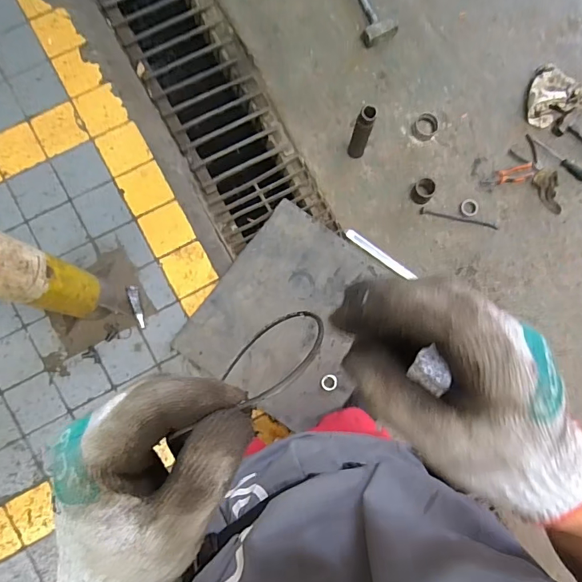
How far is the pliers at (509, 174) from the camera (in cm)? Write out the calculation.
Edge pixels: (481, 185), (536, 167)
True size parallel to the image plane ≈ 20.2 cm
Size in pixels = √((536 − 481)² + (185 − 167)²) = 58 px
Focal length ≈ 430 px
Distance = focal length × true size ÷ size in pixels = 430 × 20.2 ÷ 58 = 149.8 cm
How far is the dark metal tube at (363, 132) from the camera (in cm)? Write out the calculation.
Edge pixels: (370, 105), (353, 159)
True size parallel to the image plane ≈ 17.8 cm
Size in pixels = √((370 − 353)² + (159 − 105)²) = 57 px
Distance = focal length × true size ÷ size in pixels = 430 × 17.8 ÷ 57 = 134.3 cm
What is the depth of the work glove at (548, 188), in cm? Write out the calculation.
Edge pixels: (548, 168), (553, 214)
True size parallel to the image plane ≈ 16.1 cm
Size in pixels = √((553 − 548)² + (214 − 168)²) = 46 px
Distance = focal length × true size ÷ size in pixels = 430 × 16.1 ÷ 46 = 150.5 cm
